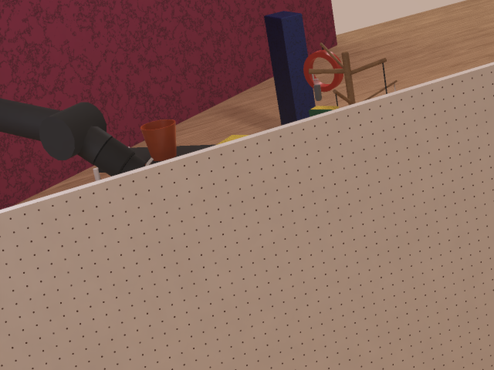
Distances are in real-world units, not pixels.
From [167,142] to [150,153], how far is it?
58mm

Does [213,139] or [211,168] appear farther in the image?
[213,139]

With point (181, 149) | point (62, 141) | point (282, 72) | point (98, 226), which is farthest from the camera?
point (282, 72)

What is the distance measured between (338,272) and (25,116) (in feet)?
2.320

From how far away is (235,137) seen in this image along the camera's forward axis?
8.484 feet

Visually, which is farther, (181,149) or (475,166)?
(181,149)

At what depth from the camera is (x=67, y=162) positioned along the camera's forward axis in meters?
5.573

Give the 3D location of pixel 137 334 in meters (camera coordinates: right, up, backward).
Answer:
(-0.205, -0.281, -2.055)

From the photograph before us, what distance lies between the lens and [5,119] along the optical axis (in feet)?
7.271

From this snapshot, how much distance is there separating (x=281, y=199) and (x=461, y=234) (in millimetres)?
463

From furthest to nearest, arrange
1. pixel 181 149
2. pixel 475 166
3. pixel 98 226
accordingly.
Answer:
pixel 181 149, pixel 475 166, pixel 98 226

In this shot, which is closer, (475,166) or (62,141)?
(62,141)

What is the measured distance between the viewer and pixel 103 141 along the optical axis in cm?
211.8

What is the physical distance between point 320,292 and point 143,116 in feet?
12.850

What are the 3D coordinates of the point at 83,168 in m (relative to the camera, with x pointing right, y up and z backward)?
(-0.847, 0.086, -5.670)

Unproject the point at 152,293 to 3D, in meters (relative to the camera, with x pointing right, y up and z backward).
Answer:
(-0.177, -0.203, -2.051)

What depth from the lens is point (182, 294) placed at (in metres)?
2.081

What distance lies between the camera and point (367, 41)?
7.594 m

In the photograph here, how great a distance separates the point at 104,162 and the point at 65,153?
0.254ft

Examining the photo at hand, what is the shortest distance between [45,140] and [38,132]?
4.1cm

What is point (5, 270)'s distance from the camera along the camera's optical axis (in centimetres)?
191.0

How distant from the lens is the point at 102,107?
5758 millimetres

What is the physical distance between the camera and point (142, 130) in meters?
2.592
